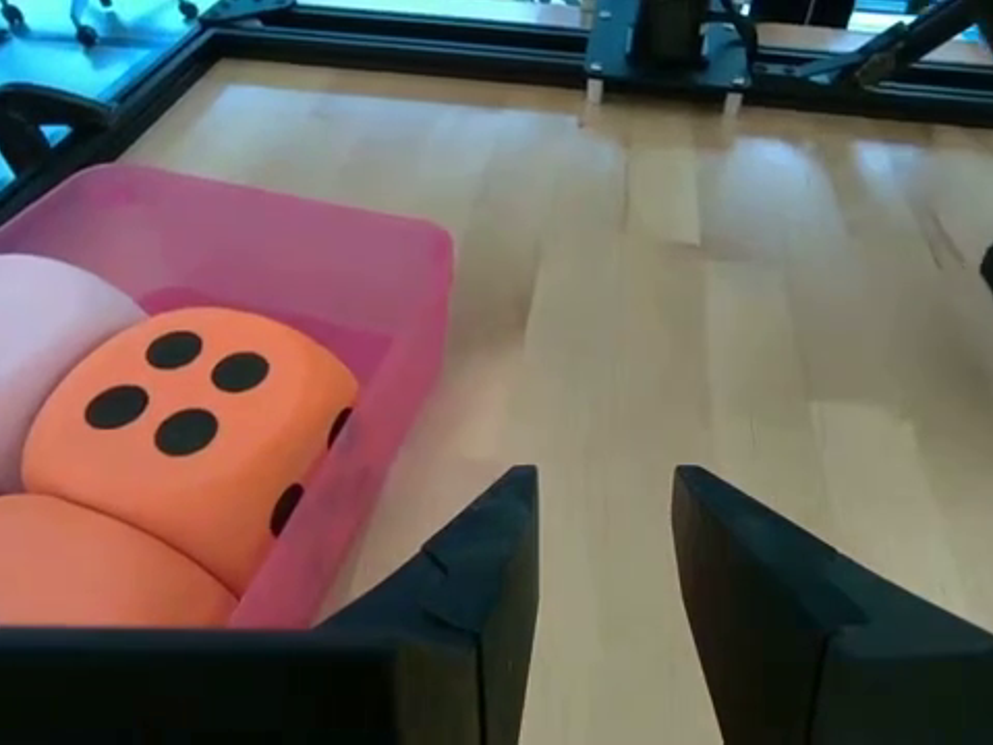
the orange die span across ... 7.9 cm
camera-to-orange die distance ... 20.4 cm
